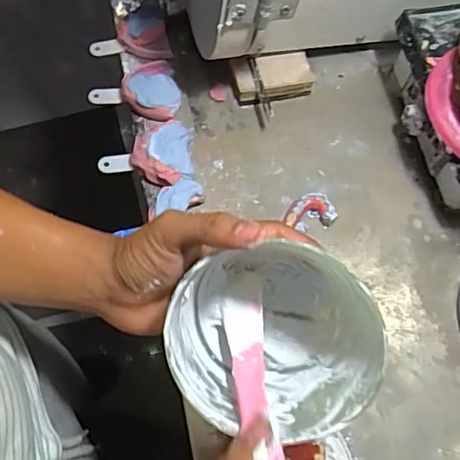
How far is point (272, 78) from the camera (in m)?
0.589
